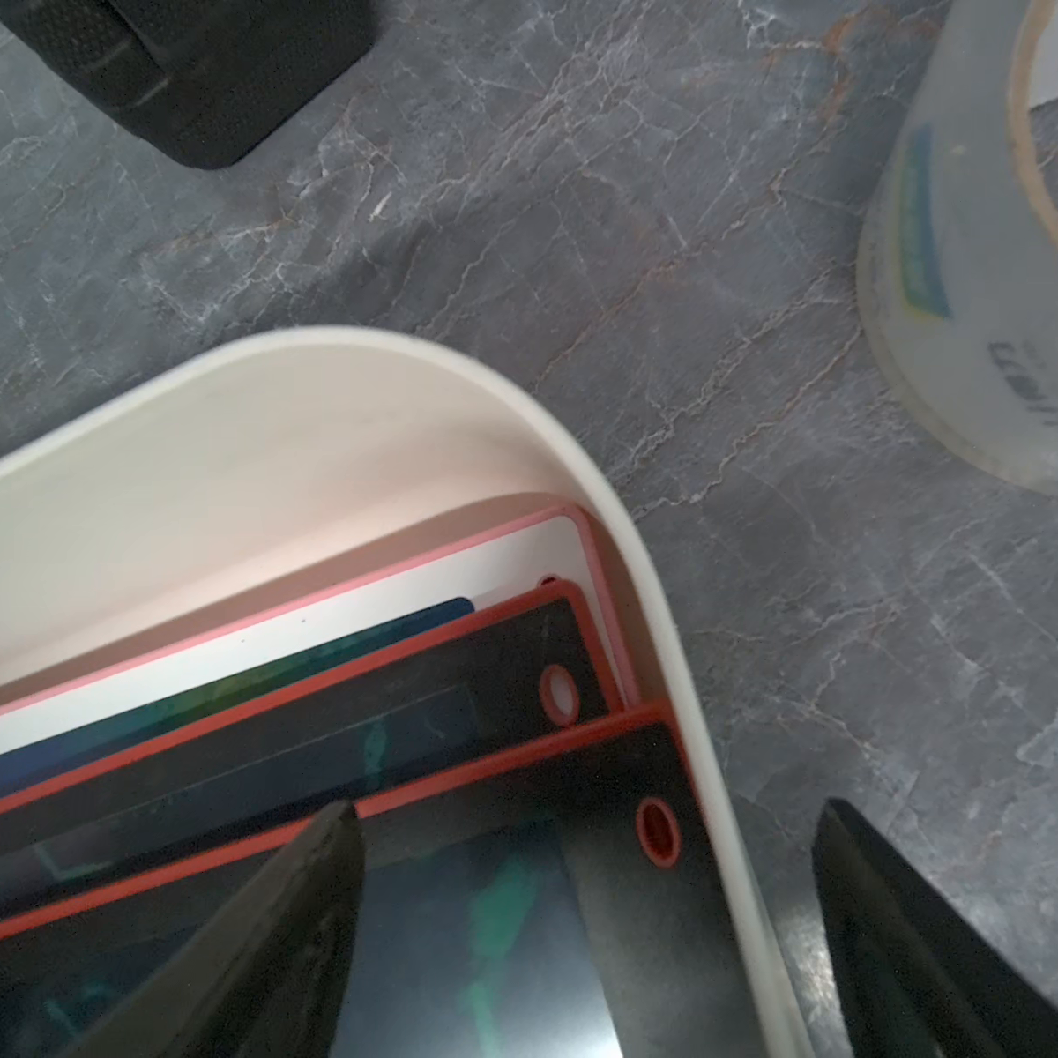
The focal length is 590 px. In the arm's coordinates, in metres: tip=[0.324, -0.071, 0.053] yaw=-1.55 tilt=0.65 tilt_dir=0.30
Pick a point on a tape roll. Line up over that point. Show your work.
Tape roll: pixel (1054, 376)
Going straight down, the gripper lands at: (607, 830)
Error right in the image ≈ 0.072 m
Error up in the image ≈ 0.071 m
Image right, in the arm's axes = (cos(yaw), sin(yaw)) = (cos(-1.55), sin(-1.55)) = (0.021, -1.000)
Image up, in the arm's axes = (-sin(yaw), cos(yaw)) = (1.000, 0.021)
Move = error right * image right + error up * image up = 0.072 * (0.021, -1.000) + 0.071 * (1.000, 0.021) = (0.073, -0.071) m
Target = tip + move = (0.324, -0.071) + (0.073, -0.071) = (0.397, -0.142) m
Distance to move = sqrt(0.073^2 + (-0.071)^2) = 0.102 m
Lined up to begin with (within 0.02 m)? 0.102 >= 0.02, so no
